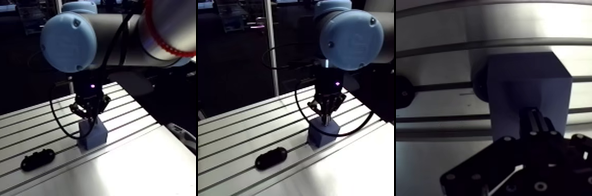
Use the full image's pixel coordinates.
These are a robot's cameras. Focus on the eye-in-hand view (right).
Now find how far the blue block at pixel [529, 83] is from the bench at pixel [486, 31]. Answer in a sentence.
From the bench at pixel [486, 31] to the blue block at pixel [529, 83] it is 8.4 centimeters.
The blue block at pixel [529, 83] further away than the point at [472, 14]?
No.
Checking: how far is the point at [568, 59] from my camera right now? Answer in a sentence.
Looking through the camera, the point at [568, 59] is about 22.6 centimeters away.
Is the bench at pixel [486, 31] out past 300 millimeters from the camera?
No.
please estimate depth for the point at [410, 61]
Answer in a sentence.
Measured from the camera, the point at [410, 61] is 23.0 centimeters away.
